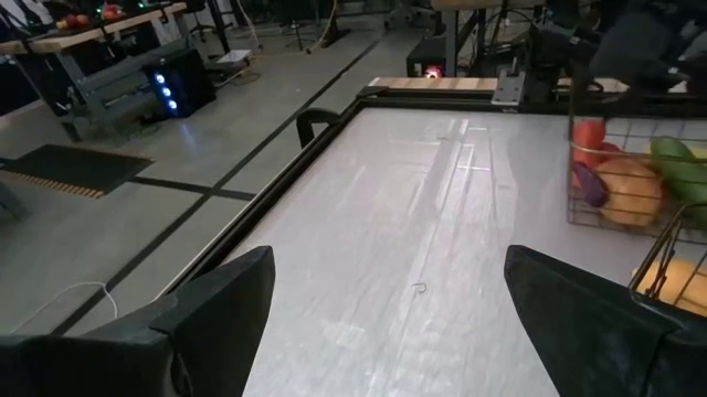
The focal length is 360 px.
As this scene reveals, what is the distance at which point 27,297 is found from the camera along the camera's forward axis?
1608 millimetres

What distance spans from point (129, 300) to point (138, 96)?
85.57 inches

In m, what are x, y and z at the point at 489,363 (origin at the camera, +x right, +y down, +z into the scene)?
(0.118, 0.143, 0.315)

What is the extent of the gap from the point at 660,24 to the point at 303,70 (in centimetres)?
358.2

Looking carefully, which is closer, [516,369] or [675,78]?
[516,369]

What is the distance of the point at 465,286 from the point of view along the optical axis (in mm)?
384

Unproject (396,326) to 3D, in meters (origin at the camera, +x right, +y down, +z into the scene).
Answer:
(0.039, 0.126, 0.359)

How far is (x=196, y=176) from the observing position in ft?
7.355

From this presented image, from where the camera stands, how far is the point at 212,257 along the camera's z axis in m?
0.464

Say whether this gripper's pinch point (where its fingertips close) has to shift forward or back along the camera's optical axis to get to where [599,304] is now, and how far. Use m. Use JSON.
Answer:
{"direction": "back", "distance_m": 0.039}

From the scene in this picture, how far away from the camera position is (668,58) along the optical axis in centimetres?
34.4

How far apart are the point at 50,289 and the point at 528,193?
204.1 centimetres

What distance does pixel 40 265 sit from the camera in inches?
69.94

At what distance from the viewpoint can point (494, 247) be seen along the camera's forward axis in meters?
0.420

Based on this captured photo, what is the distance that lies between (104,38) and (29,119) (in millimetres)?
1845

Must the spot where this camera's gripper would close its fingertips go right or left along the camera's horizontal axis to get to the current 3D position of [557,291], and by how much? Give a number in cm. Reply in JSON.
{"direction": "right", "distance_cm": 3.6}

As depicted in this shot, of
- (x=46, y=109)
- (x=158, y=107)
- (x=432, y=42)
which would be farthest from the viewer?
(x=46, y=109)

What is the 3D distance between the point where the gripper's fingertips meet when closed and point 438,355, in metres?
0.259

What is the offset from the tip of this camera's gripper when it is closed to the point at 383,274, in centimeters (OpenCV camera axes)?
(2.1, 6.5, 30.5)

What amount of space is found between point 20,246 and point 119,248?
658mm

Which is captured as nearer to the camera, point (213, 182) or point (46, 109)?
point (213, 182)

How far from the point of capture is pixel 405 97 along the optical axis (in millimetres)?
789

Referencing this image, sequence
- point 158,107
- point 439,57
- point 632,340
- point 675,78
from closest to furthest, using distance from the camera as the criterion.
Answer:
point 632,340 < point 675,78 < point 439,57 < point 158,107

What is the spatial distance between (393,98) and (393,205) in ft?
1.190

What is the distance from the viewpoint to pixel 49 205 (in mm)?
2233

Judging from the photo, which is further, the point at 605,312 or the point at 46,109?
the point at 46,109

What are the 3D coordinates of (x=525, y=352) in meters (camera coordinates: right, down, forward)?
(0.150, 0.135, 0.317)
